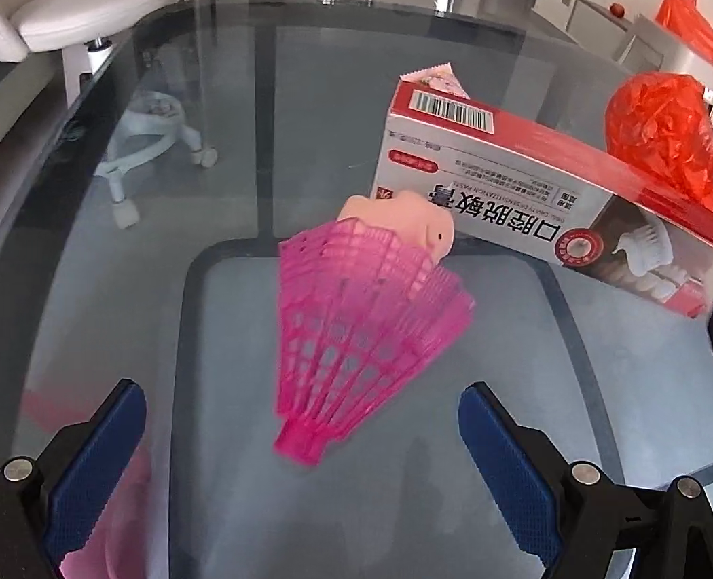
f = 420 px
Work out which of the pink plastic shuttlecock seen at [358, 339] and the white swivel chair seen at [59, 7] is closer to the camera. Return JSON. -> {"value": "pink plastic shuttlecock"}
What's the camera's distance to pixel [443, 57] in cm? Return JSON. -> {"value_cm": 38}
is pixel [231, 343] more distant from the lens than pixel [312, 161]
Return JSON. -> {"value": false}
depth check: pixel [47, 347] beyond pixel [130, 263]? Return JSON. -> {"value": false}
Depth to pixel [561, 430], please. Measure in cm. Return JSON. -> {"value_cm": 15}
